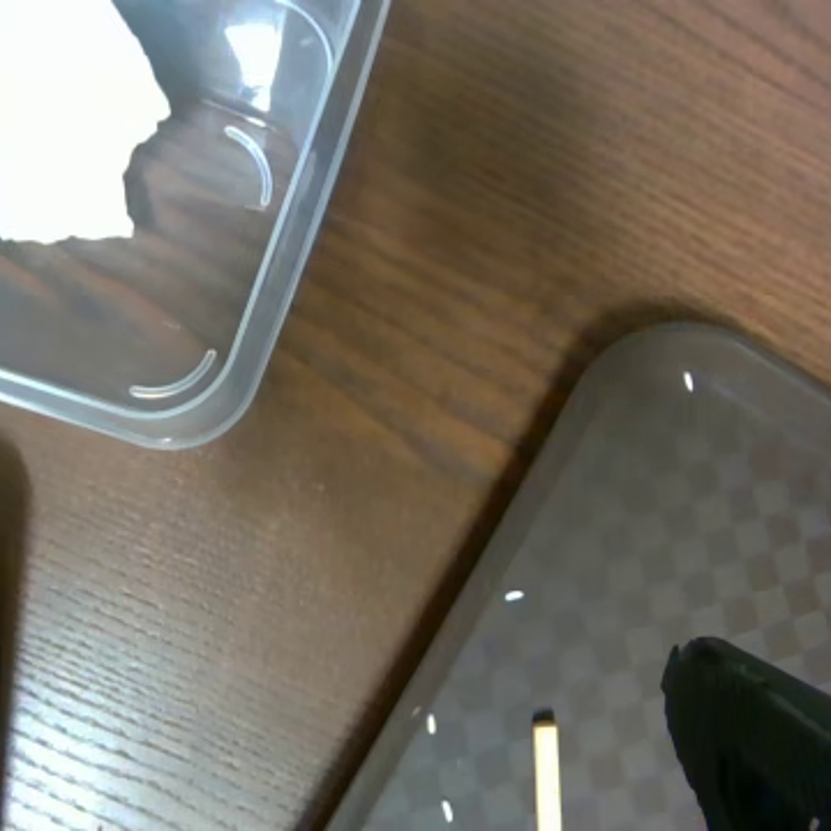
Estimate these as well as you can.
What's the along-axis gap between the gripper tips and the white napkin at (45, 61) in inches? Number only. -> 6.8
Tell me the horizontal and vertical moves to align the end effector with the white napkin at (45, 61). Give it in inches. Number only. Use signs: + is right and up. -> -3.1, 2.8
